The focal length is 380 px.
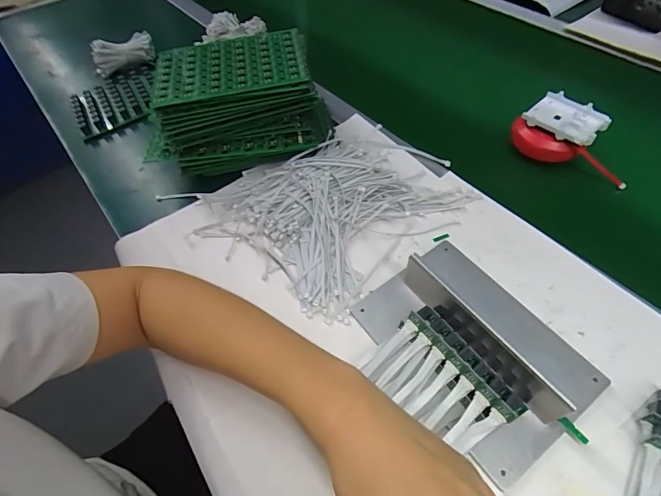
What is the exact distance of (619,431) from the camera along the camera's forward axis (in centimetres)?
32.1

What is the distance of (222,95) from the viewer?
42.6 cm

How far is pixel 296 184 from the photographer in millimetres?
457

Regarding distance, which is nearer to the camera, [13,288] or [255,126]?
[13,288]

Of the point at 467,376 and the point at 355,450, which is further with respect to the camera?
the point at 467,376

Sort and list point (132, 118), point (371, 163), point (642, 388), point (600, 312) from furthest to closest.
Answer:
1. point (132, 118)
2. point (371, 163)
3. point (600, 312)
4. point (642, 388)

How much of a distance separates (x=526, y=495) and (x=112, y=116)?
2.343 feet

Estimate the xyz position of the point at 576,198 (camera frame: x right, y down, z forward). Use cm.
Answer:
(32.7, -6.6, 50.2)

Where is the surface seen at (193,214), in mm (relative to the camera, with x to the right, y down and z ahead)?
(-177, -44, 488)

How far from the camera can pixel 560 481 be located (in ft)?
1.003

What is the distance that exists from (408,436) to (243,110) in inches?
15.19

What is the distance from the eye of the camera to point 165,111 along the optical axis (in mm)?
440

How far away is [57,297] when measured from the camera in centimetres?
28.7

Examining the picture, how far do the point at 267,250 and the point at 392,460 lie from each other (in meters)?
0.284

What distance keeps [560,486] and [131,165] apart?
0.634 m

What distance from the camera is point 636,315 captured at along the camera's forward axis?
371 mm

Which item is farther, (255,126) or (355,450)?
(255,126)

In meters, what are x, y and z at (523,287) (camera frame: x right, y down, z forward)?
(0.207, 0.043, 0.405)

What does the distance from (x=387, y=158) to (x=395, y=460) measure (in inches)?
15.22

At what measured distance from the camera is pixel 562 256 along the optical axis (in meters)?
0.409

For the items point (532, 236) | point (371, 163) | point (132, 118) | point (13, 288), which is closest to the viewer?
point (13, 288)

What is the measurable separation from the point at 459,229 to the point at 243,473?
0.337 meters

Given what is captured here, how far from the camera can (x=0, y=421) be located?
259 millimetres
